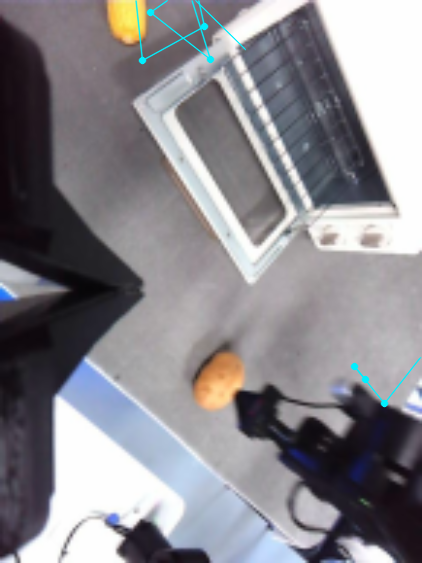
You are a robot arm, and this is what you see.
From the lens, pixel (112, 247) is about 52.0 centimetres away.
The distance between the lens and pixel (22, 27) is 43.6 centimetres.
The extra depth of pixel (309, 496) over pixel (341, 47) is 38.2 centimetres.
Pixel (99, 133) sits 49.4 centimetres from the camera.
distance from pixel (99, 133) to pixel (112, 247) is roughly 14.1 centimetres
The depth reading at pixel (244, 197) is 62.3 centimetres.
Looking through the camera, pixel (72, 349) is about 8.5 centimetres away.
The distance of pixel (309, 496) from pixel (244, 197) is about 60.1 centimetres.
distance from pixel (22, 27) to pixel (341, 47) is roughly 34.5 centimetres
